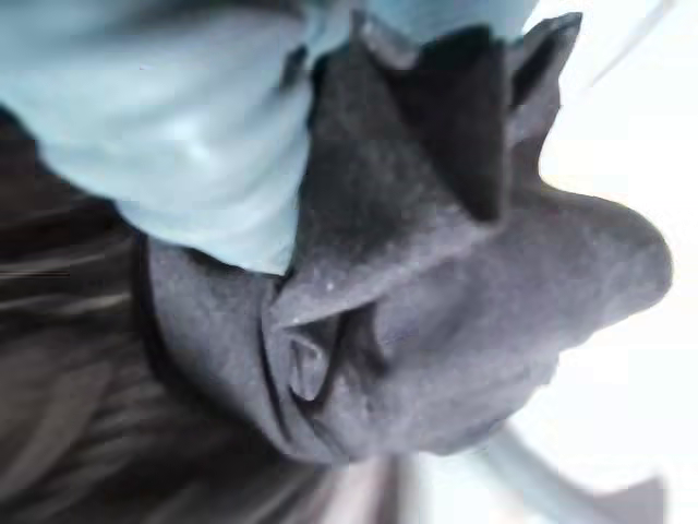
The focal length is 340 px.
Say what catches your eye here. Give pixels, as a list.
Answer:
- dark cloth (436, 326)

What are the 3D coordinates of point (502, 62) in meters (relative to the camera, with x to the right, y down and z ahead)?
(0.038, -0.048, 0.076)

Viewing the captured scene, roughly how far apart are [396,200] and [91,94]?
0.202ft

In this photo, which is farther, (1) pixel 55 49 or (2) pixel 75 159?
(2) pixel 75 159

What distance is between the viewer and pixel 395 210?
3.33 inches

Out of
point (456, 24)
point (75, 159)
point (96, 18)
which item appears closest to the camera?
point (96, 18)

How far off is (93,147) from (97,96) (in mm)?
15

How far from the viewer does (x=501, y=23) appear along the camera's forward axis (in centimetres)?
11.5

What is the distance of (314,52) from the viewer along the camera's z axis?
0.07 meters

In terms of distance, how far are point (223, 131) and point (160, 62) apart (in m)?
0.02

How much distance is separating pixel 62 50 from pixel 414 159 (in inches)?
2.64

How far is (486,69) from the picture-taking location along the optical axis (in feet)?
0.25

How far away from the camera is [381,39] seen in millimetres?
82

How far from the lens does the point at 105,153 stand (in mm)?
63

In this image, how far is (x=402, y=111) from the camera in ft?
0.28

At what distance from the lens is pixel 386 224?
86 millimetres

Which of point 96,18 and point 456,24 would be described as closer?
point 96,18

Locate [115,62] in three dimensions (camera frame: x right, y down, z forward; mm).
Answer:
(-30, -30, 48)
